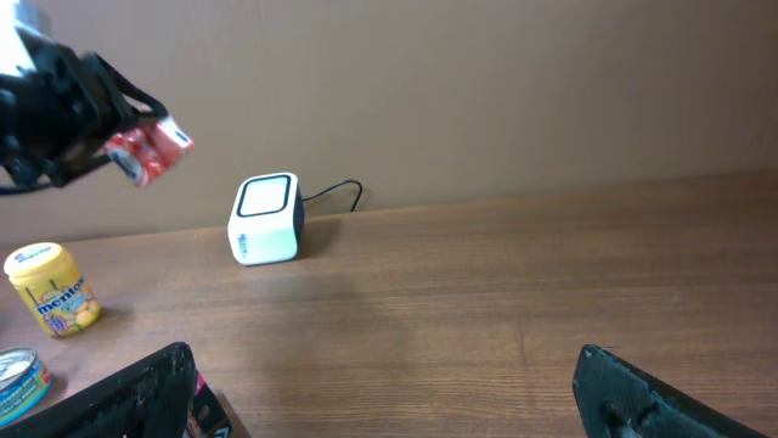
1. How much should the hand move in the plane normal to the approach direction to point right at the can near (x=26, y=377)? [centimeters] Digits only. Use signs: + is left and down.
32.6, 20.7
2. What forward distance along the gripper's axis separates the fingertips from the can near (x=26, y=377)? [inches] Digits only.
7.4
